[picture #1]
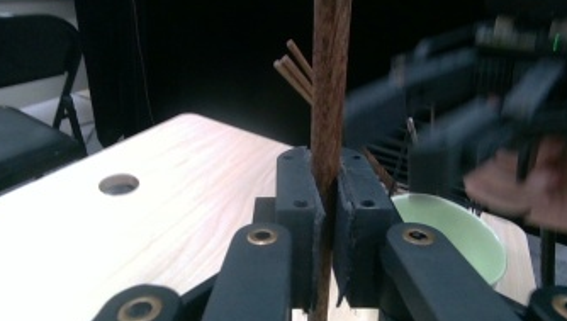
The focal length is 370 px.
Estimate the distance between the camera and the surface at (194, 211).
0.461 m.
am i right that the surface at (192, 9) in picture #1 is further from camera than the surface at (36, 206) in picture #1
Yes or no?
Yes.
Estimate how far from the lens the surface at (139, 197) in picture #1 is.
0.470 m.
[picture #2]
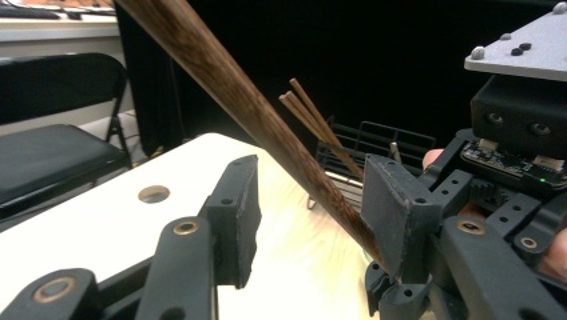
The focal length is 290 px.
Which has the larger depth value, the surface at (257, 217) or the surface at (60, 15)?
The surface at (60, 15).
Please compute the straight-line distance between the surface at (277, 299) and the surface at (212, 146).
0.386 m.
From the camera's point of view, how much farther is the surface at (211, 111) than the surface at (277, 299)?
1.157 m.
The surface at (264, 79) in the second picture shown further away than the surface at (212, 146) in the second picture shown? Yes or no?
Yes.
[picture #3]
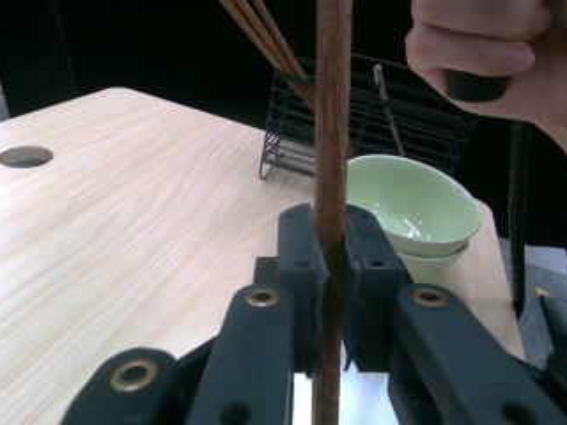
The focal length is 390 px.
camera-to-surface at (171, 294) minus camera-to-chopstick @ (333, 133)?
0.210 m.
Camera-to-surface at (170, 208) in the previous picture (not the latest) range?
0.445 m.
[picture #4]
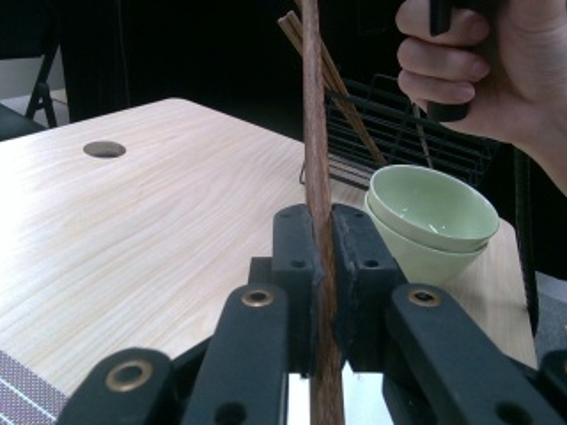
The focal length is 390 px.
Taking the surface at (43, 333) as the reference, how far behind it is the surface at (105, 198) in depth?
0.141 m.
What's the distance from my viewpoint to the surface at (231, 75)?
1.310 m.
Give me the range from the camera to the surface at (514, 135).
0.239 m.
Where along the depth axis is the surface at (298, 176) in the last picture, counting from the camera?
0.534 m.
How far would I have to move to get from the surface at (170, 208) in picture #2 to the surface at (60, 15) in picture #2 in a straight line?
1.400 m.
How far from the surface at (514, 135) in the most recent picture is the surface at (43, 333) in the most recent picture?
0.331 m.
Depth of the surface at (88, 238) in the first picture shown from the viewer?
0.398 m.
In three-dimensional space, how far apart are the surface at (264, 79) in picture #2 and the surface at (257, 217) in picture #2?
1.171 m.
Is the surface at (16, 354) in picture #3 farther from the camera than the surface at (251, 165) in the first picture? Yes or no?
No.
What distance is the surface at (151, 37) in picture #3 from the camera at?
1.225 m.
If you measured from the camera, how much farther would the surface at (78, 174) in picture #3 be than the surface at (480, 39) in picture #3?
0.262 m.
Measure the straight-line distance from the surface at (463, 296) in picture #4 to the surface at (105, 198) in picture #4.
0.377 m.
